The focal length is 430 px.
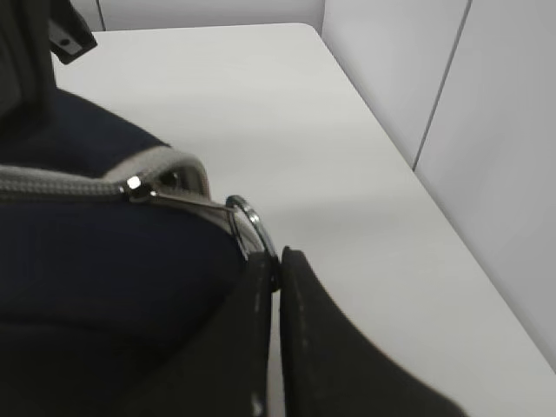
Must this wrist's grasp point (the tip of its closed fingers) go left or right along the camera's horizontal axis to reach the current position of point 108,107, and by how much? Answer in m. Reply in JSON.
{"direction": "left", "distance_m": 0.213}

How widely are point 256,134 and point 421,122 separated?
0.603 feet

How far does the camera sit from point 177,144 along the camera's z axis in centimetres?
47.9

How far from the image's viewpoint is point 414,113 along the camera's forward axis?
1.458 ft

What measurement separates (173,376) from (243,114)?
485 millimetres

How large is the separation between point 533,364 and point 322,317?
0.279 metres

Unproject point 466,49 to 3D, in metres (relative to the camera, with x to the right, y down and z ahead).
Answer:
(0.150, -0.115, 0.347)

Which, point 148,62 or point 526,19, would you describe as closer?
point 526,19

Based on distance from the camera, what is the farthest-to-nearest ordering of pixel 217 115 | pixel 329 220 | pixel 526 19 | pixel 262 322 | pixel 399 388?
pixel 217 115
pixel 329 220
pixel 526 19
pixel 262 322
pixel 399 388

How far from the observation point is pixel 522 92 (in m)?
0.291

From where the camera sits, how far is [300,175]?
1.455 ft

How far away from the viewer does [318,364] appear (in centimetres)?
6.8

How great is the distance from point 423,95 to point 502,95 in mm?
116

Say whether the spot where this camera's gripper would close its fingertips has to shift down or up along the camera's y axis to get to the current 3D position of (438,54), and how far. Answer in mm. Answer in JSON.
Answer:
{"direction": "up", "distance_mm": 151}

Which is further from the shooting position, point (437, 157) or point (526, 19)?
point (437, 157)

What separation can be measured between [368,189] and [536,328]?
0.184 m

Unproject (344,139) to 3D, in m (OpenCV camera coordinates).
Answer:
(0.075, -0.062, 0.495)

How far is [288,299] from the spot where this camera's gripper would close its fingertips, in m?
0.029

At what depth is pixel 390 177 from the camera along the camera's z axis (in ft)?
1.456

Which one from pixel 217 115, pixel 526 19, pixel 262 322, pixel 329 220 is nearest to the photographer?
pixel 262 322

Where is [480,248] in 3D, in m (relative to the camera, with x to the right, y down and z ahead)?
(0.166, 0.046, 0.355)

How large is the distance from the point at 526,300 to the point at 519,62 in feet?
0.547

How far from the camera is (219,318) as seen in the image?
0.084 m

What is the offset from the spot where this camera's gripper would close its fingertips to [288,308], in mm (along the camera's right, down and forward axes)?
(3, -1, -31)

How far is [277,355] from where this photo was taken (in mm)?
292

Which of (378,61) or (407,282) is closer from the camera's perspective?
(407,282)

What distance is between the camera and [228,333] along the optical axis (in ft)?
0.259
